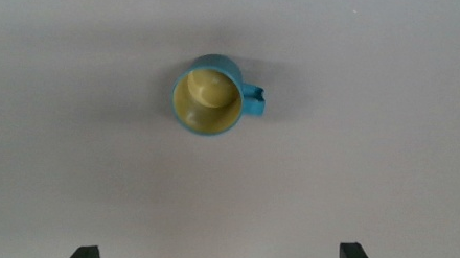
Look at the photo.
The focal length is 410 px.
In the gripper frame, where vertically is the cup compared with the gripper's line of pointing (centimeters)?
up 2.0 cm
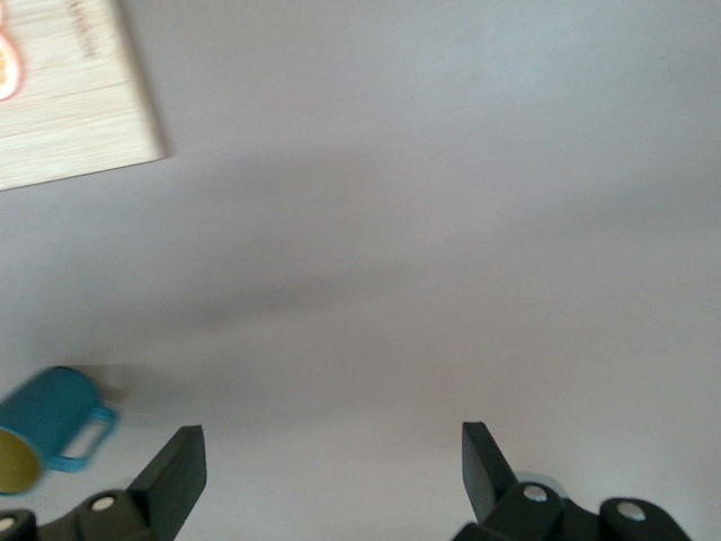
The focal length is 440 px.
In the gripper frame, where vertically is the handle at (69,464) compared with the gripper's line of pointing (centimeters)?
down 14.8 cm
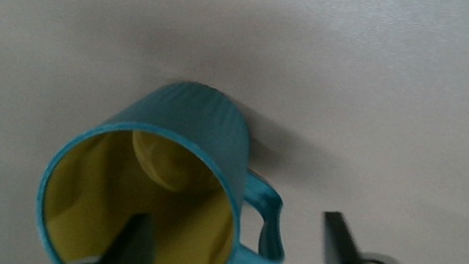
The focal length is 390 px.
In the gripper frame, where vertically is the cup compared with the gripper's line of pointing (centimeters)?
up 0.7 cm
